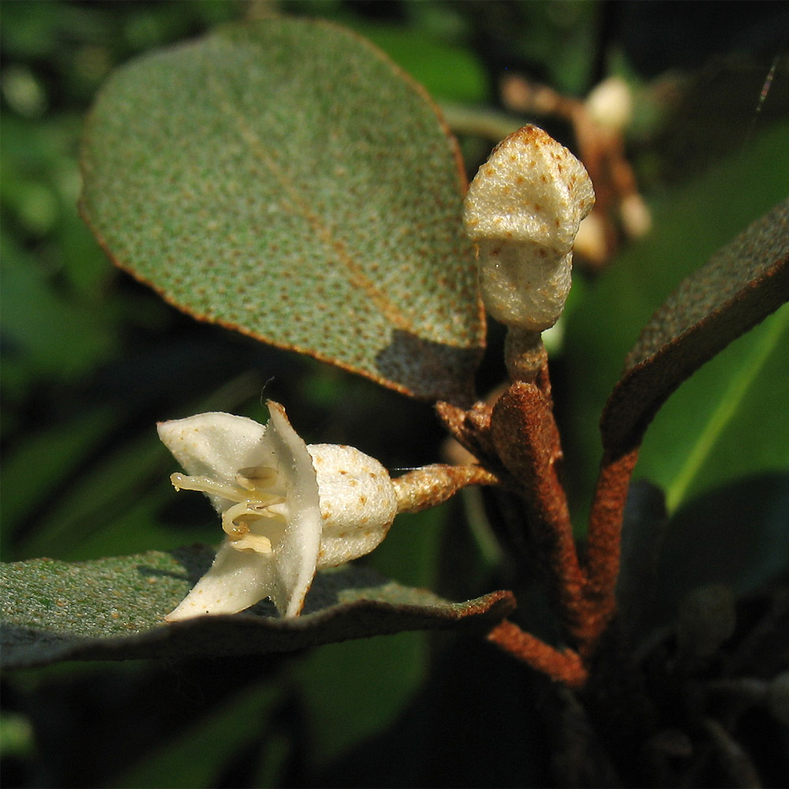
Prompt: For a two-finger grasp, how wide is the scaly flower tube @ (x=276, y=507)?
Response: That'd be about 0.9 centimeters.

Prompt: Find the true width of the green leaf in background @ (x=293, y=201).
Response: 1.9 centimeters, roughly.

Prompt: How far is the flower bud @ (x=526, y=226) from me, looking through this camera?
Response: Maybe 6.1 centimeters.

